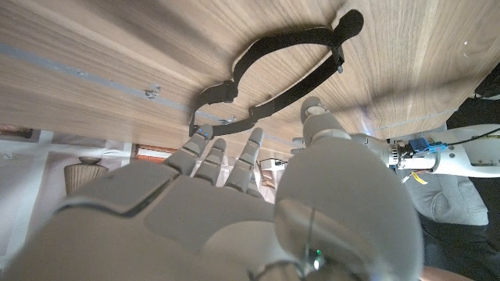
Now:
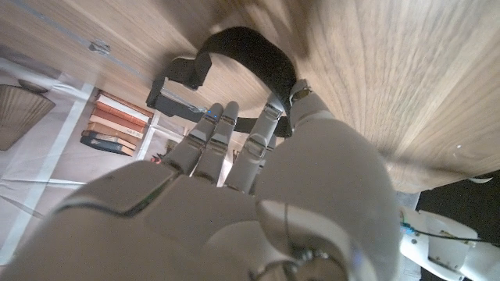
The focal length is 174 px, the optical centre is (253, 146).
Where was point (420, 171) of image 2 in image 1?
[440, 91]
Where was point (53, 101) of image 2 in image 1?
[106, 167]
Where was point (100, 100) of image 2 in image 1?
[139, 153]
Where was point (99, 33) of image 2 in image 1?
[155, 77]
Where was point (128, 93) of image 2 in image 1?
[163, 135]
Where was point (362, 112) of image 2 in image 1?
[374, 49]
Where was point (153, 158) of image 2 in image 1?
hidden
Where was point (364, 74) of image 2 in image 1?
[371, 9]
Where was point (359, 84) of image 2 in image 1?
[368, 21]
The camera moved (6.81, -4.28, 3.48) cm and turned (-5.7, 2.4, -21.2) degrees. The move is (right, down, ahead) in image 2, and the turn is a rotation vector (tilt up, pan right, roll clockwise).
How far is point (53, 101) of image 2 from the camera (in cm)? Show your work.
Same point in image 1: (106, 167)
Lens distortion: small
Corrected for the turn = (106, 167) rotated by (5.7, -2.4, 21.2) degrees = (98, 92)
Shift in x = 98 - 53 = 45 px
Pixels from centre = 98 - 253 = -155 px
Depth = (focal length * move right - pixels from centre * move ahead) / shift = (174 * 6.81 - (-155) * 3.48) / 45 = (1184.94 - (-539.4)) / 45 = 1724.34 / 45 = 38.3 cm
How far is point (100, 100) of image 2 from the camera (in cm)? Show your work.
Same point in image 1: (139, 153)
Lens distortion: small
Corrected for the turn = (139, 153) rotated by (5.7, -2.4, 21.2) degrees = (136, 91)
Shift in x = 136 - 100 = 36 px
Pixels from centre = 136 - 253 = -117 px
Depth = (focal length * move right - pixels from centre * move ahead) / shift = (174 * 6.81 - (-117) * 3.48) / 36 = (1184.94 - (-407.16)) / 36 = 1592.1 / 36 = 44.2 cm
